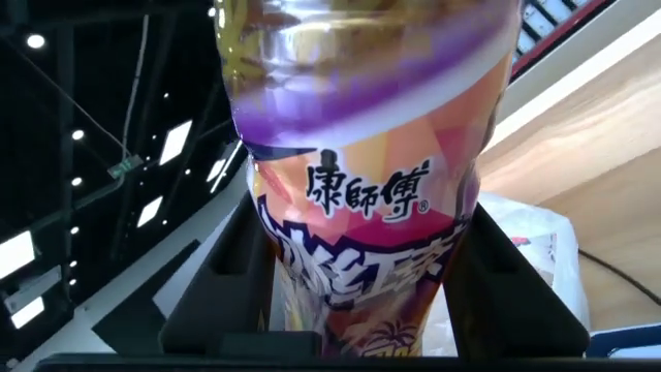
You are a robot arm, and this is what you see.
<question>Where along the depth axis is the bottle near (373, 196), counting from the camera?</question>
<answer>0.07 meters or so.</answer>
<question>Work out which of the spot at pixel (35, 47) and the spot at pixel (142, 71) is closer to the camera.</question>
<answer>Closer: the spot at pixel (35, 47)</answer>
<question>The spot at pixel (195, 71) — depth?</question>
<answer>Roughly 3.97 meters.</answer>
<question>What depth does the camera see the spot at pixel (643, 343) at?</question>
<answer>Looks like 0.21 meters.</answer>
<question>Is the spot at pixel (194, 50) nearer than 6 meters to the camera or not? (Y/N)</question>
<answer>Y</answer>
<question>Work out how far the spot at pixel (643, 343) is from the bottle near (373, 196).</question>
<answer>It comes to 0.26 meters.</answer>
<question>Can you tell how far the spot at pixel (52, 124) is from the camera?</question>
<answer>It's roughly 3.16 meters from the lens.</answer>
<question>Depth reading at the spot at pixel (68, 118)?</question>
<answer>Around 3.24 meters.</answer>
